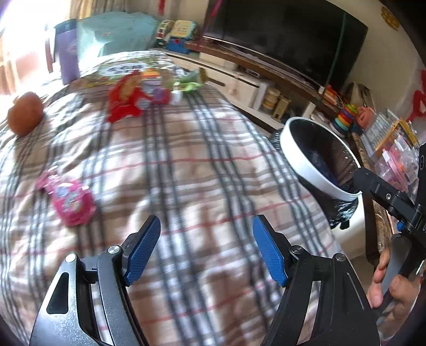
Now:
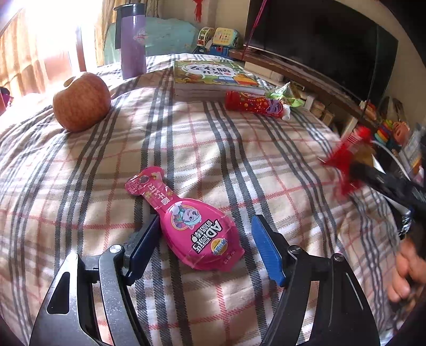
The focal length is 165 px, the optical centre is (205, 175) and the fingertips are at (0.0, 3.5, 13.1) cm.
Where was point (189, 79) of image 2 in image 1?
[97, 83]
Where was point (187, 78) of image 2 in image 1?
[96, 82]
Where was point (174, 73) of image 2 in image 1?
[91, 78]
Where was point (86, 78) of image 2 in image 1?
[25, 96]
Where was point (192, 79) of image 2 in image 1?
[99, 82]
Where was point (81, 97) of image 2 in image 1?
[22, 112]
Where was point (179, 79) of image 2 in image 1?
[90, 84]
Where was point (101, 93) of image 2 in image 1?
[35, 106]
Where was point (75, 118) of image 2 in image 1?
[18, 127]
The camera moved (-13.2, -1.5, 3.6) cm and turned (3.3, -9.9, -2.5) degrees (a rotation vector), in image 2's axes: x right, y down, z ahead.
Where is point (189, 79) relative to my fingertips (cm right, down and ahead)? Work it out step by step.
Match in image 1: (97, 83)
Lens distortion: too large to triangulate
Estimated depth: about 23.7 cm
Right of the camera: about -2.6 cm
Down from the camera: about -15.7 cm
From the fingertips = (right, down, depth) - fingertips = (-2.6, -15.7, 23.7) - (0.0, 3.5, 13.1) = (-2.6, -19.2, 10.6) cm
Between the fingers? no
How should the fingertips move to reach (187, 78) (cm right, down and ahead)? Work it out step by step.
Match in image 1: (96, 82)
Lens distortion: too large to triangulate
Estimated depth: about 24.1 cm
Right of the camera: about -2.9 cm
Down from the camera: about -16.3 cm
From the fingertips = (right, down, depth) - fingertips = (-2.9, -16.3, 24.1) - (0.0, 3.5, 13.1) = (-2.9, -19.8, 11.0) cm
Between the fingers? no
